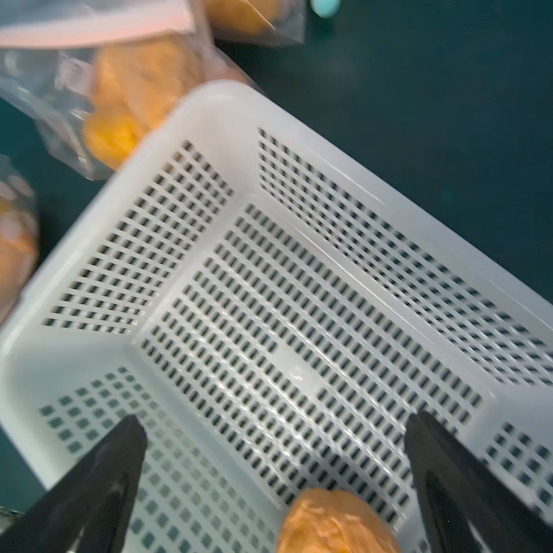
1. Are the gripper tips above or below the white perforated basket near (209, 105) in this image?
Below.
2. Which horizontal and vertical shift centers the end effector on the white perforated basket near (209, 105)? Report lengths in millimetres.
Left by 45 mm, up by 83 mm.
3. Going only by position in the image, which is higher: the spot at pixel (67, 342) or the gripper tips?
The spot at pixel (67, 342).
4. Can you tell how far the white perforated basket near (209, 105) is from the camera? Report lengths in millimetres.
Approx. 227 mm.
